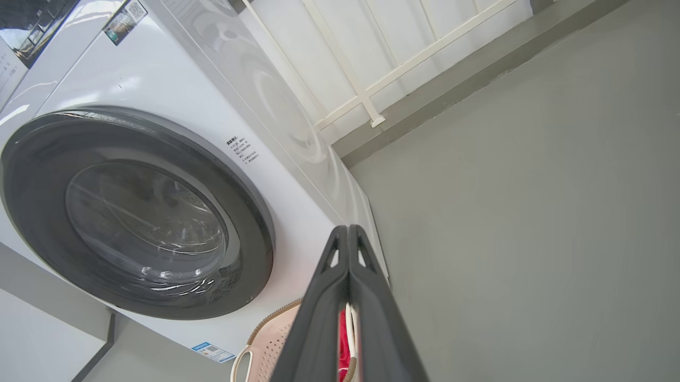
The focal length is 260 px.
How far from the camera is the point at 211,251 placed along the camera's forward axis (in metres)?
0.608

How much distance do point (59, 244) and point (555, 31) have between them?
1770 millimetres

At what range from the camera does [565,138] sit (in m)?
0.699

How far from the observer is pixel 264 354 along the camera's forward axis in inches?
25.38

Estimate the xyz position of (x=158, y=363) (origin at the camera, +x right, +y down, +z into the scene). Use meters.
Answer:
(-0.776, 0.647, 1.096)

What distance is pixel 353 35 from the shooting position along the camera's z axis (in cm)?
123.2

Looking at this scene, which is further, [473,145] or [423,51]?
[423,51]

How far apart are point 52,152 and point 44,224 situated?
18.0 centimetres

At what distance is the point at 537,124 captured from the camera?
2.619ft

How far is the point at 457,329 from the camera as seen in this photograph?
52.2 cm

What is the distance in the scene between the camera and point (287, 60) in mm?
1260

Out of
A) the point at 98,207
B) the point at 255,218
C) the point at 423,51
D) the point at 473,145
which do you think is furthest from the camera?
the point at 423,51

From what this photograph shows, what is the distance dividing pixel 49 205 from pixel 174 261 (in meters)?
0.256

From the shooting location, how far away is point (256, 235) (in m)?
0.487

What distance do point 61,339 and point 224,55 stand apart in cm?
190.2

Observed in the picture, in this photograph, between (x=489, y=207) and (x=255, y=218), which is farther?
(x=489, y=207)

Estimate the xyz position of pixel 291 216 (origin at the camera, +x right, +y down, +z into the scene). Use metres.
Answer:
(-0.093, 0.007, 0.514)

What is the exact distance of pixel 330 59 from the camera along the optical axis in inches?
49.80

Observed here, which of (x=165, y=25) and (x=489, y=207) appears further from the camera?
(x=489, y=207)

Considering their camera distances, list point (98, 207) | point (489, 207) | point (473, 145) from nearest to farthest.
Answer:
point (98, 207) → point (489, 207) → point (473, 145)

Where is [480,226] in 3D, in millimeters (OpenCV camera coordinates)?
(364, 35, 664)

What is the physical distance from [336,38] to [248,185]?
1123mm

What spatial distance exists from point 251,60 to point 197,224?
1.284 ft
